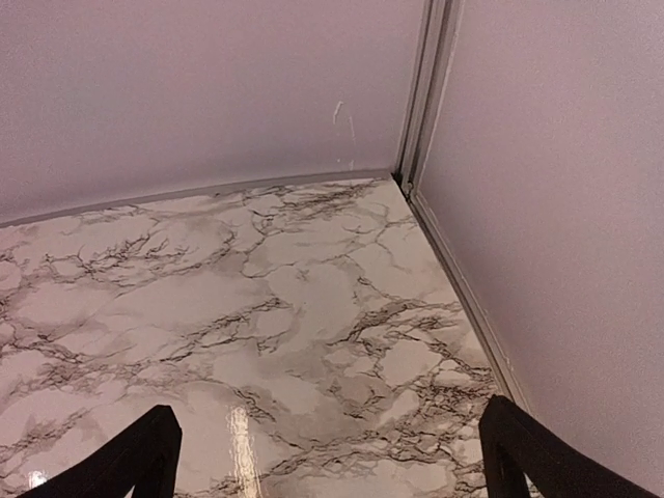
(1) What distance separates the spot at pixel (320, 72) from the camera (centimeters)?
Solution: In camera coordinates, the spot at pixel (320, 72) has a depth of 39.3 centimeters.
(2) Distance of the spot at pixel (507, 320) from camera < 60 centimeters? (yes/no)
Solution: Yes.
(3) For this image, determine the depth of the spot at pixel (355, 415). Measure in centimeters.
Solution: The distance from the camera to the spot at pixel (355, 415) is 26.2 centimeters.
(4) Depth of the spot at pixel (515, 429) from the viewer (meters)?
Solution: The z-distance from the camera to the spot at pixel (515, 429) is 0.075 meters.
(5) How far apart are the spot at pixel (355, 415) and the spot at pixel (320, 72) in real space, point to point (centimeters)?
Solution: The vector from the spot at pixel (355, 415) to the spot at pixel (320, 72) has a length of 36.7 centimeters.
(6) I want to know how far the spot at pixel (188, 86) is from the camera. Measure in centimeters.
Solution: The spot at pixel (188, 86) lies at roughly 36.8 centimeters from the camera.
